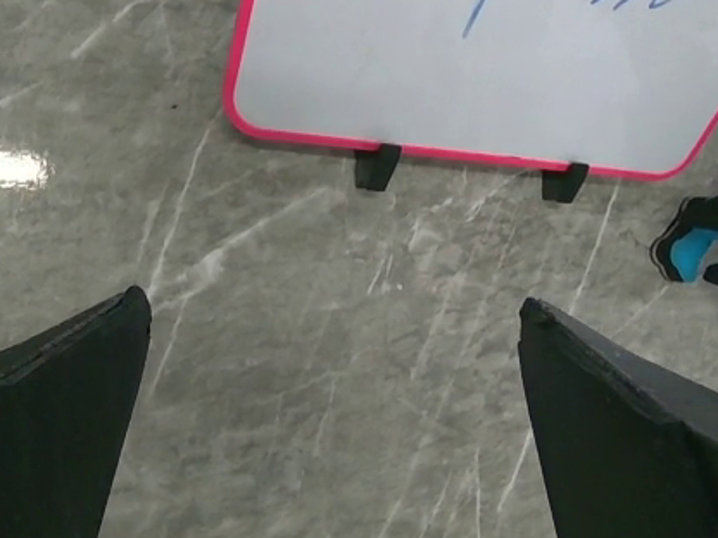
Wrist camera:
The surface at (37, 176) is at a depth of 33.7 centimeters.
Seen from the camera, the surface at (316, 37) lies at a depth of 33.6 centimeters.
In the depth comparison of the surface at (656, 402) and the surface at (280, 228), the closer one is the surface at (656, 402).
